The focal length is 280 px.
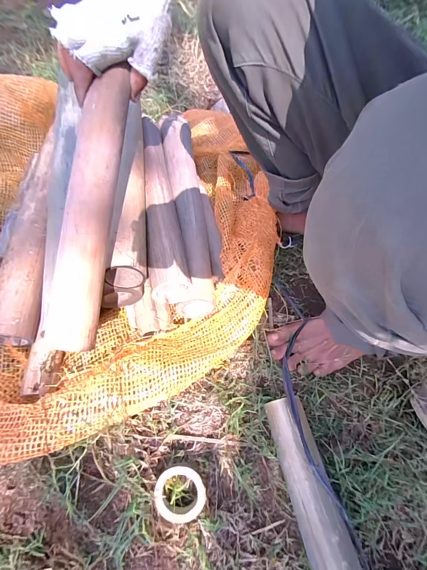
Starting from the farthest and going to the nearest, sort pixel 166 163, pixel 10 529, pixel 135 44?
1. pixel 166 163
2. pixel 10 529
3. pixel 135 44

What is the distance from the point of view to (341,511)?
337 millimetres

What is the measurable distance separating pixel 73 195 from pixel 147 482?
37.6 centimetres

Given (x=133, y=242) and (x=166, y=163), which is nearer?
(x=133, y=242)

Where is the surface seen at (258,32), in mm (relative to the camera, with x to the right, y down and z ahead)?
(43, -240, 265)

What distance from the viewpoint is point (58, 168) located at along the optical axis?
1.457ft

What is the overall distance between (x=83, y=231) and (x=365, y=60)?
353mm

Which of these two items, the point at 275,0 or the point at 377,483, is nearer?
the point at 275,0

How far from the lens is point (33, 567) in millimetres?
347

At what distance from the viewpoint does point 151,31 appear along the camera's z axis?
31.2cm

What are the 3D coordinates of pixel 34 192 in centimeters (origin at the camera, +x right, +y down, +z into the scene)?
(-33.2, -17.1, 51.8)

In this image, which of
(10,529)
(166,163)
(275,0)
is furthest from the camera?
(166,163)

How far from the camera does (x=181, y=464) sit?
37.6 centimetres

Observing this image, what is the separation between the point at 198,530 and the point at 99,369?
251 mm

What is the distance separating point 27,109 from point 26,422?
652 millimetres

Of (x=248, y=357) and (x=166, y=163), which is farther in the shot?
(x=166, y=163)

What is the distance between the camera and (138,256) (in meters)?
0.386

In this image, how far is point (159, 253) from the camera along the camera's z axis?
41.9 cm

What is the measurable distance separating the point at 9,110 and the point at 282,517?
0.905m

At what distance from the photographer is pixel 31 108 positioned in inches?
24.78

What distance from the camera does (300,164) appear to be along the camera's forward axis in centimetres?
41.5

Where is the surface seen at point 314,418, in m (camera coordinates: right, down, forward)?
(0.155, 0.206, 0.430)

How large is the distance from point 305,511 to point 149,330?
1.064 ft
